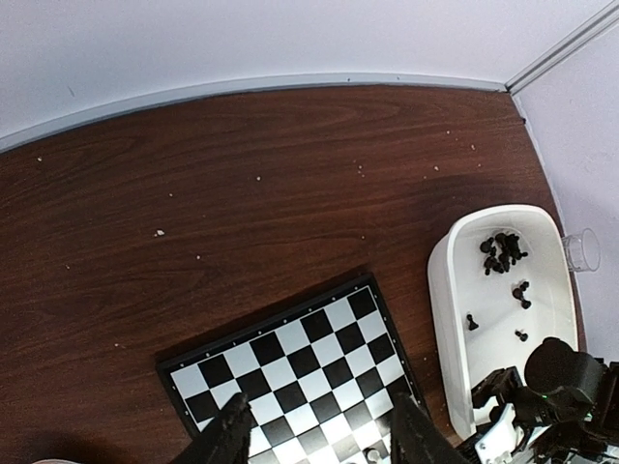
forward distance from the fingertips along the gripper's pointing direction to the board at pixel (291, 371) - 0.195m
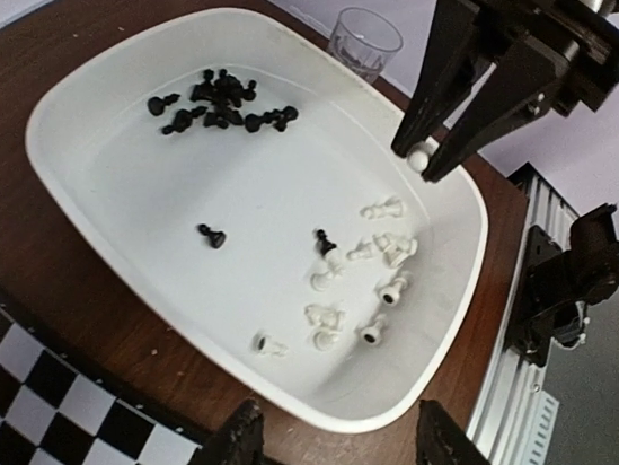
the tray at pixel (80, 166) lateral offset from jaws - left by 0.226m
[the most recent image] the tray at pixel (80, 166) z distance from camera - 0.276m
